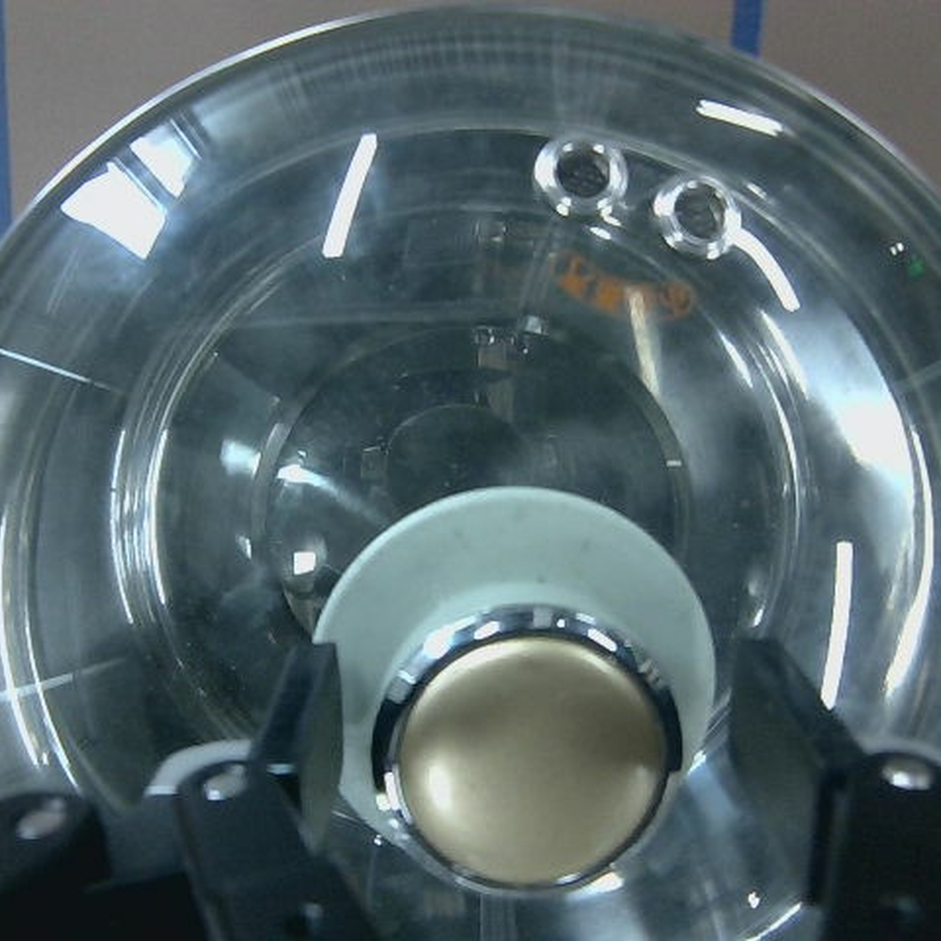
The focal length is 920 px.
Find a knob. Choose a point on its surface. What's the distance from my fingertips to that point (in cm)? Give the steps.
Where the fingertips would meet: pixel (536, 689), depth ≈ 15.9 cm
Knob: pixel (532, 767), depth ≈ 12.9 cm
Forward = object depth - fingertip depth = 12.9 - 15.9 = -3.0 cm
Right of the fingertips ≈ -0.3 cm
Down from the fingertips ≈ 0.4 cm
Distance = sqrt(forward^2 + right^2 + down^2) = sqrt((-3.0)^2 + (-0.3)^2 + 0.4^2) = 3.0 cm
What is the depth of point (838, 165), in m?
0.17
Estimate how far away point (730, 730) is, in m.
0.14
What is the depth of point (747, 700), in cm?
13.5
